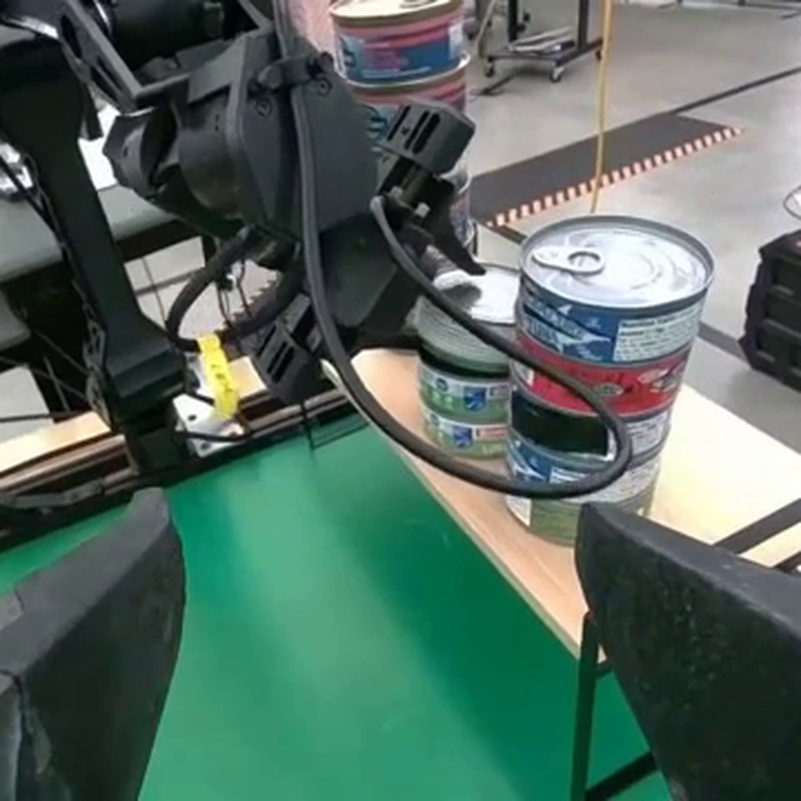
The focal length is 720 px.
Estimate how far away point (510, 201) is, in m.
3.17
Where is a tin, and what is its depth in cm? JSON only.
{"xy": [397, 34], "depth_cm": 43.6}
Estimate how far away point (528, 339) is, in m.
0.34
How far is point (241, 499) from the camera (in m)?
0.69
